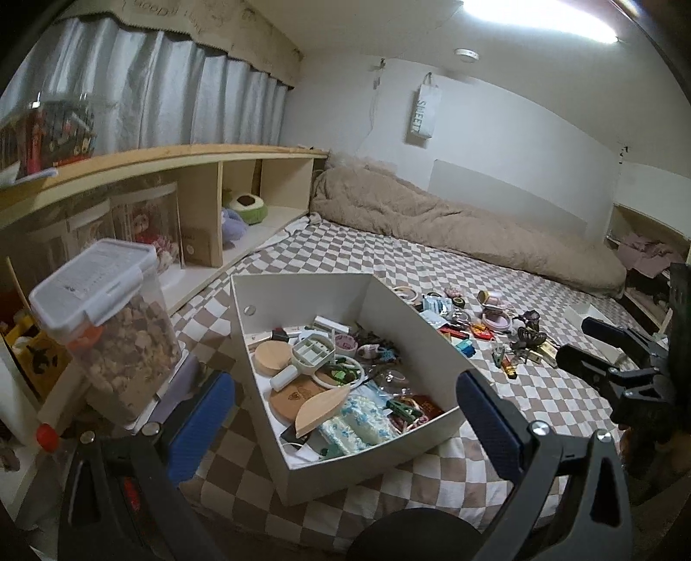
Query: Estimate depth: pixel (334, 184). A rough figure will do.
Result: About 114 cm
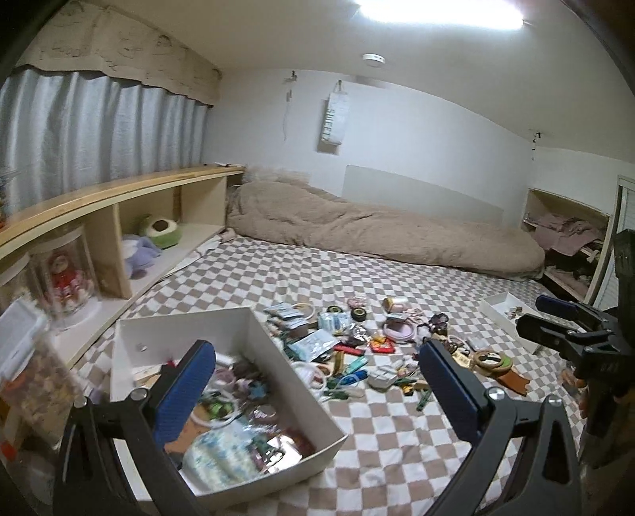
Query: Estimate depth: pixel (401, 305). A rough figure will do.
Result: About 72 cm
